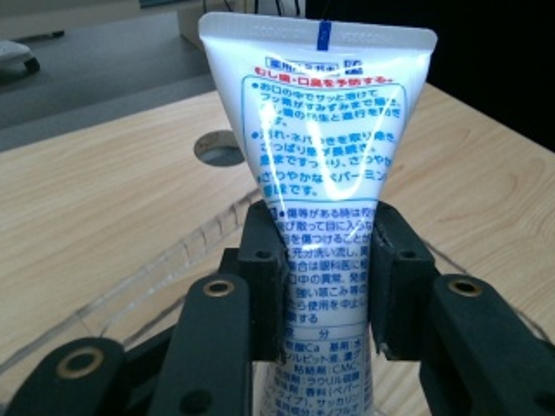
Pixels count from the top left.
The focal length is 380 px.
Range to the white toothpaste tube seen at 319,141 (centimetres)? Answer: 9.1 cm
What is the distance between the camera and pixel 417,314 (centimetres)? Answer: 7.8 cm
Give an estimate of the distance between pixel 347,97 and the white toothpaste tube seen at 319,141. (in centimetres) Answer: 1.3 cm
